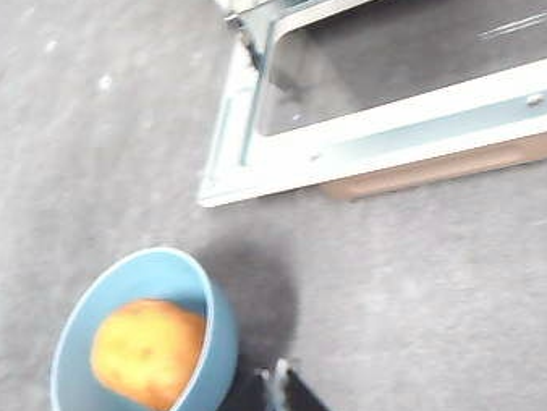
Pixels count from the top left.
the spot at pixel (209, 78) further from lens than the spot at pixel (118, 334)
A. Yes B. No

A. Yes

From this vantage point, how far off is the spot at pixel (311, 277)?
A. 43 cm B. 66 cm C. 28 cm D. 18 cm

A. 43 cm

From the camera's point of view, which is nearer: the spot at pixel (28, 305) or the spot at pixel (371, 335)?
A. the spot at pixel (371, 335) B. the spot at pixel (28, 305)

A. the spot at pixel (371, 335)

